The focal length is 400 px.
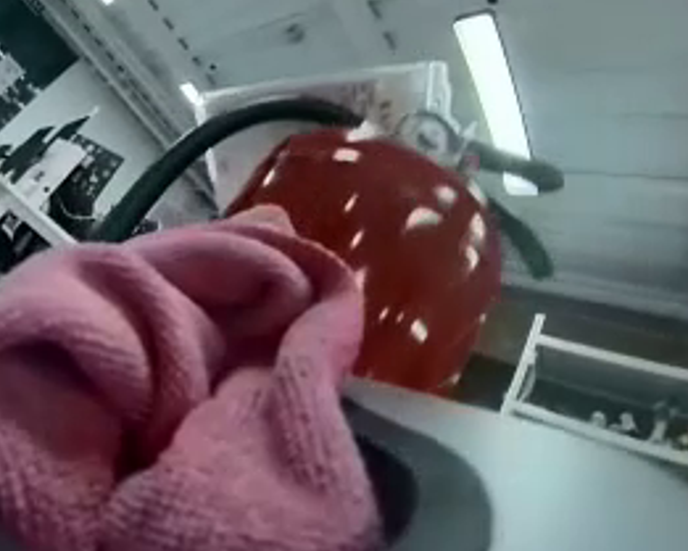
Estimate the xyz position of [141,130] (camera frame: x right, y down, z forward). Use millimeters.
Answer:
(-2475, -1749, 4245)

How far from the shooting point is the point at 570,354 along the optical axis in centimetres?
262.8

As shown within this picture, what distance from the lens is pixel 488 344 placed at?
3.487m

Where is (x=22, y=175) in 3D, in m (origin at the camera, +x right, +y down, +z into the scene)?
(-1.345, -0.370, 1.286)

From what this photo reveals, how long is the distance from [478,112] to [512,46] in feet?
1.940

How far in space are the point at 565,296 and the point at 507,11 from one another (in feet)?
7.846

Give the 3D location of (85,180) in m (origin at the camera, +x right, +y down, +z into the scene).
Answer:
(-1.124, -0.382, 1.467)

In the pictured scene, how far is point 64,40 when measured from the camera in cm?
346.7

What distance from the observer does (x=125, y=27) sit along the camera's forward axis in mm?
3372

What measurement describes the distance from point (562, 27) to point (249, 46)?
2432 millimetres

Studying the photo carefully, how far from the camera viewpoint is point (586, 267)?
140.37 inches

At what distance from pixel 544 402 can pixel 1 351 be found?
11.290 feet

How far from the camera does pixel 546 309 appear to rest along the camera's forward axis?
11.415ft

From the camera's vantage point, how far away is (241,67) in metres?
3.293

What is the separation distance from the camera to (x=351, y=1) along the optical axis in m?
2.156

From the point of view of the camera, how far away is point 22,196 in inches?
46.87

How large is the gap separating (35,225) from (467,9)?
2.520 m
